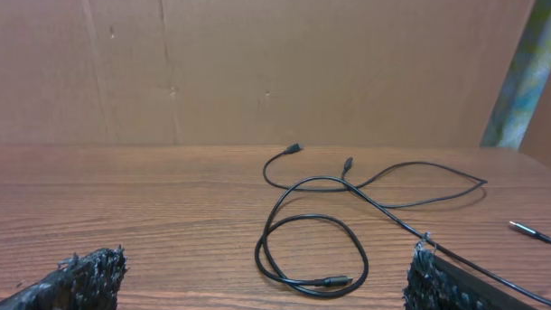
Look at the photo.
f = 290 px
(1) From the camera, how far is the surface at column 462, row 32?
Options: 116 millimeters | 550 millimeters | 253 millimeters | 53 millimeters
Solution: 550 millimeters
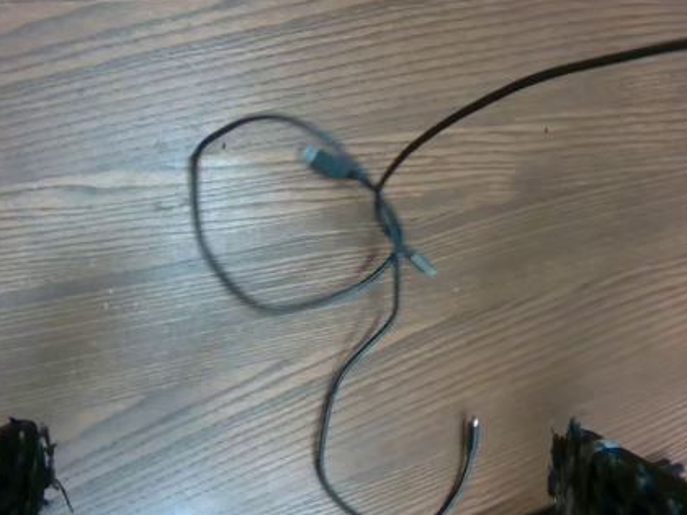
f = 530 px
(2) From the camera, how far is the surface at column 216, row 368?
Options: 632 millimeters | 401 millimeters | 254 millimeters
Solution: 401 millimeters
